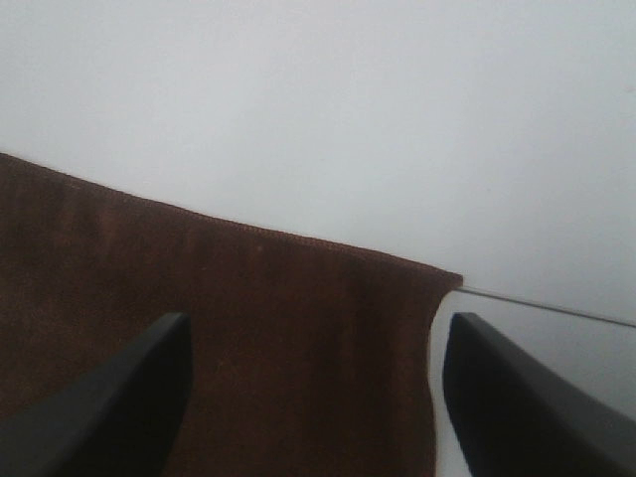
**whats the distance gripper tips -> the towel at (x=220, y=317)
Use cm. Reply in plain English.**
About 10.5 centimetres straight-line.

